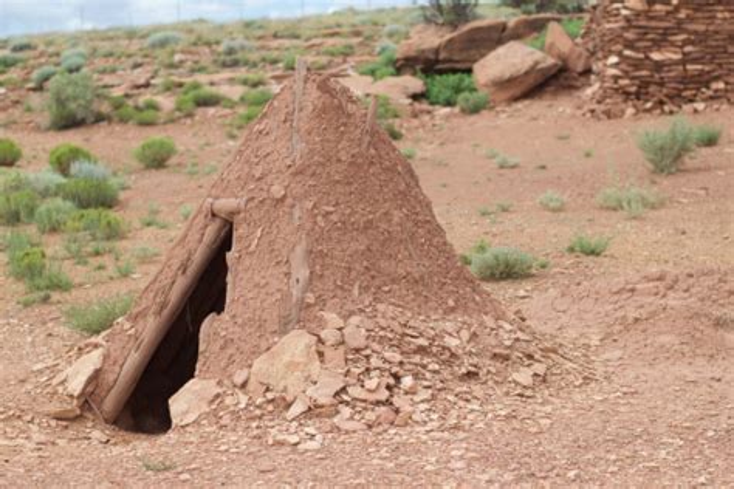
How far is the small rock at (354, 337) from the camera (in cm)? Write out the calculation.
Edges: (354, 326), (354, 349)
Physical span ≈ 11.9 cm
Span in pixels = 349 - 326 = 23 px
Focal length ≈ 1060 px
Depth = focal length · physical span / span in pixels = 1060 · 11.9 / 23 = 548.4 cm
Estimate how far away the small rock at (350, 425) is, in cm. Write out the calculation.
Edges: (334, 423), (366, 427)
Physical span ≈ 15.5 cm
Span in pixels = √((366 - 334)² + (427 - 423)²) = 32 px
Depth = focal length · physical span / span in pixels = 1060 · 15.5 / 32 = 513.4 cm
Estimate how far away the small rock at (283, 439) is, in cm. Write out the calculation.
Edges: (270, 437), (300, 441)
Physical span ≈ 13.9 cm
Span in pixels = √((300 - 270)² + (441 - 437)²) = 30 px
Depth = focal length · physical span / span in pixels = 1060 · 13.9 / 30 = 491.1 cm
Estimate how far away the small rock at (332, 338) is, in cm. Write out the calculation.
Edges: (319, 337), (342, 337)
Physical span ≈ 11.4 cm
Span in pixels = 342 - 319 = 23 px
Depth = focal length · physical span / span in pixels = 1060 · 11.4 / 23 = 525.4 cm
